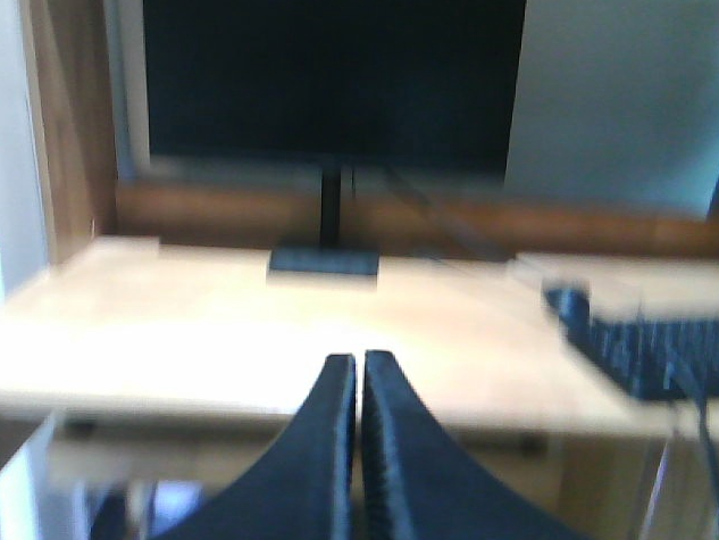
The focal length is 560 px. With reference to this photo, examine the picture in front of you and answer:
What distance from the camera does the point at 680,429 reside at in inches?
23.24

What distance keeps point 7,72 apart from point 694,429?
0.923m

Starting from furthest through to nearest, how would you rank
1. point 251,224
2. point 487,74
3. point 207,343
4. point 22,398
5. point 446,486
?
point 251,224
point 487,74
point 207,343
point 22,398
point 446,486

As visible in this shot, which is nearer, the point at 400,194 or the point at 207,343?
the point at 207,343

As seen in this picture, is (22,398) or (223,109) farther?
(223,109)

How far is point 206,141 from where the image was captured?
884 mm

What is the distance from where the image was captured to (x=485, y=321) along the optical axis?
811 millimetres

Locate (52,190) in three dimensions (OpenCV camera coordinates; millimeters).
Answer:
(-444, -116, 819)

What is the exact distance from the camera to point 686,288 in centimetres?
98.3

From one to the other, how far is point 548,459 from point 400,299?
306mm

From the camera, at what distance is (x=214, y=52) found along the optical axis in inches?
33.02

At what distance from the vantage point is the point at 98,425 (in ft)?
1.957

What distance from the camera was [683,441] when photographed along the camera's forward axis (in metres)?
0.590

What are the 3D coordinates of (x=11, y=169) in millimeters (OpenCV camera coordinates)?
(-484, -140, 787)

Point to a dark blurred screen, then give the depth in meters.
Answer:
(325, 79), 0.854 meters

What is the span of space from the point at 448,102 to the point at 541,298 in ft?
1.116

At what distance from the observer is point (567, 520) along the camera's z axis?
0.737 metres

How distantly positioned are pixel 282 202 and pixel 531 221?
0.473 metres
